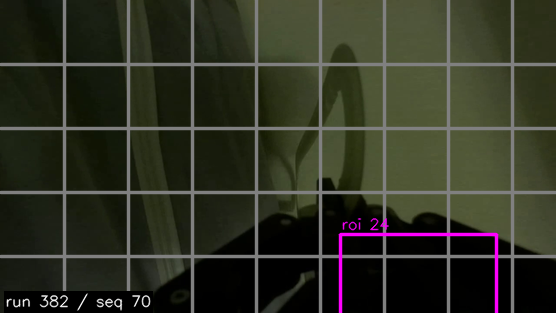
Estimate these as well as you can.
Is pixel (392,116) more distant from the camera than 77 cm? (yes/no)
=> No
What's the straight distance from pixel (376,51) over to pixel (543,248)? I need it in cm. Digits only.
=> 35.0
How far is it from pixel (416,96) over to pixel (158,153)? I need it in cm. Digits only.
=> 36.1
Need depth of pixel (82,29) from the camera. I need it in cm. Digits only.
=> 30.8
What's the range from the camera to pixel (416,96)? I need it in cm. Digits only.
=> 46.1
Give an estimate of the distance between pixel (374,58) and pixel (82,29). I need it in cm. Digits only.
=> 37.6
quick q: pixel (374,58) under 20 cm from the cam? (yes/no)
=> No
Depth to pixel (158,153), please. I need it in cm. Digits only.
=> 36.8
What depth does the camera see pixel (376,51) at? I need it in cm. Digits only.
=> 47.9
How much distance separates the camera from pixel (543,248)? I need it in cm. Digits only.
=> 42.0
